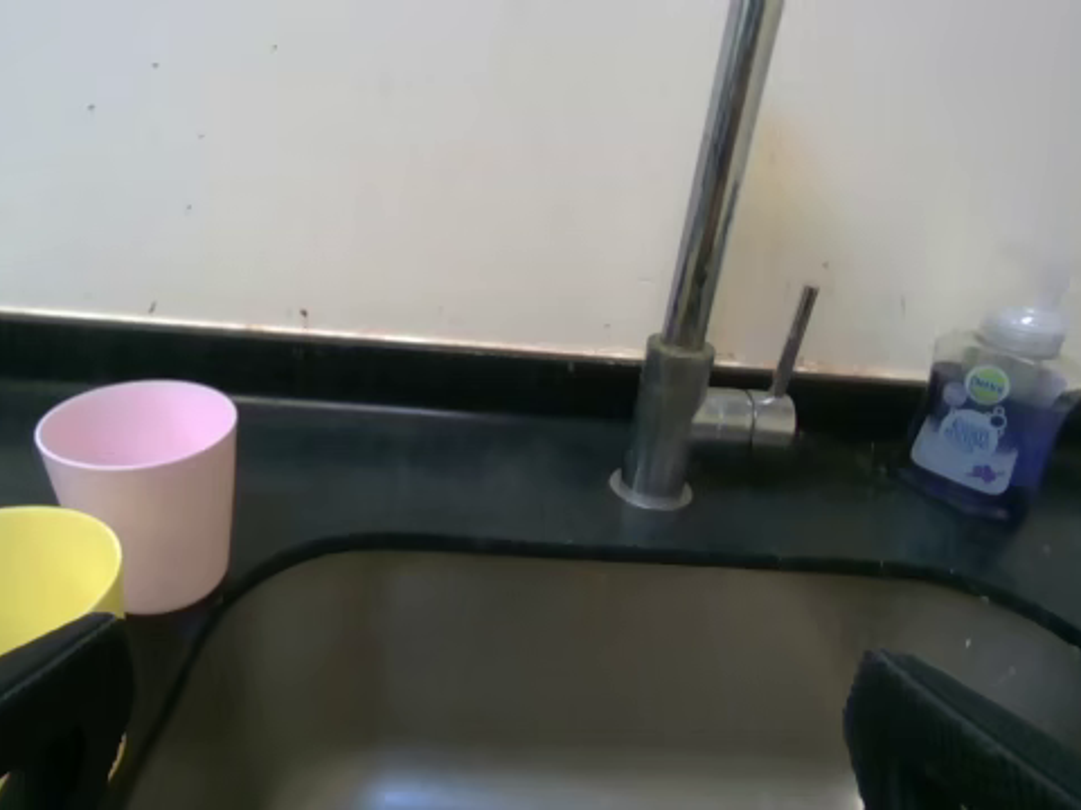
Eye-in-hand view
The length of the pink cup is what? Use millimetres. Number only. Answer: 102
